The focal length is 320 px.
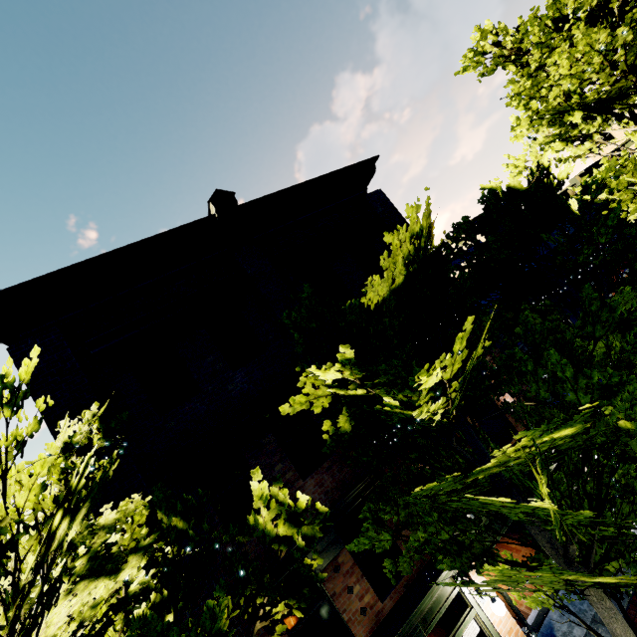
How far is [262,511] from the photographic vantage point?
3543mm

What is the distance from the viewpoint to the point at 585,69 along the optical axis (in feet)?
37.6

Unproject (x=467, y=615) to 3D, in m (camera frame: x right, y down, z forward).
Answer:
(3.40, 6.78, 7.27)

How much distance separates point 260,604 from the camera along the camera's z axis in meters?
3.16

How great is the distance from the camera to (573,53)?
1119 centimetres

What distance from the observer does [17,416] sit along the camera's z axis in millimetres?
3846

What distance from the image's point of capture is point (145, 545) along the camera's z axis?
158 inches

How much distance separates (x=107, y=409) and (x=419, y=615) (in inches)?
314

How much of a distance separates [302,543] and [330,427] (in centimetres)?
144

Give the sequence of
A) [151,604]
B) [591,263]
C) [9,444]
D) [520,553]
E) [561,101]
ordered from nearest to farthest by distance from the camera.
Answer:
[9,444]
[151,604]
[591,263]
[520,553]
[561,101]

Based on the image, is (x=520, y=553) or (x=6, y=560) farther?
(x=520, y=553)

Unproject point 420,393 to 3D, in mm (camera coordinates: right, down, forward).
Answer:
(1371, 1010, 4281)

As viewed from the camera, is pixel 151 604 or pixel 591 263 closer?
pixel 151 604

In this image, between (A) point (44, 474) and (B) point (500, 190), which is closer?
(A) point (44, 474)

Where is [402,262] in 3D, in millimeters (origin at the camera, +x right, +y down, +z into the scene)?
(1300, -869, 4922)

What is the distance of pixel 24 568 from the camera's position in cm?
362

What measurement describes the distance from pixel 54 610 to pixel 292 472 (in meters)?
4.33

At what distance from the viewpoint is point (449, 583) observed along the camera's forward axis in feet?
15.1

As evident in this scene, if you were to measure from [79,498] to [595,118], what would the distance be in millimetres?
20498

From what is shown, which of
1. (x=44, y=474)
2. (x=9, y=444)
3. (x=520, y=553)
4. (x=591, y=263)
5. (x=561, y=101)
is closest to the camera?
(x=9, y=444)

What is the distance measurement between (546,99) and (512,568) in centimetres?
1654

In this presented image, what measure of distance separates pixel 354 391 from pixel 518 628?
7.89 m

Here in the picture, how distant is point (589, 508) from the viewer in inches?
197
